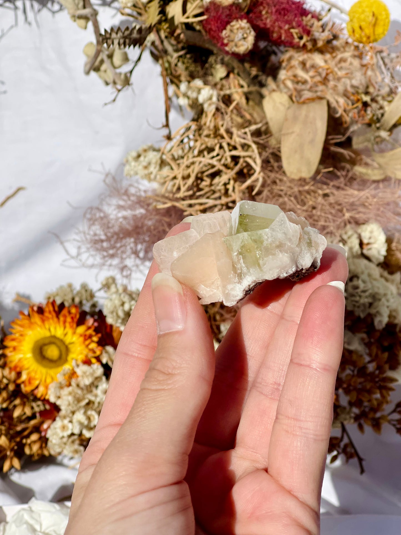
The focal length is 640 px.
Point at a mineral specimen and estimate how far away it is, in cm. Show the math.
Location: (240, 250)
Edges: (158, 263), (325, 239)
Apparent span = √((325 − 158)² + (263 − 239)²) = 169 px
Actual span ≈ 4.8 cm
Depth = focal length × actual span / apparent span = 640 × 4.8 / 169 = 18.2 cm
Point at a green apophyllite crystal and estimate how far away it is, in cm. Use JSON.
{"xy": [252, 223], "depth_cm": 18.4}
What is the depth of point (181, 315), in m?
0.174
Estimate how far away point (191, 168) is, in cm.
27.4
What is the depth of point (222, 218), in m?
0.194
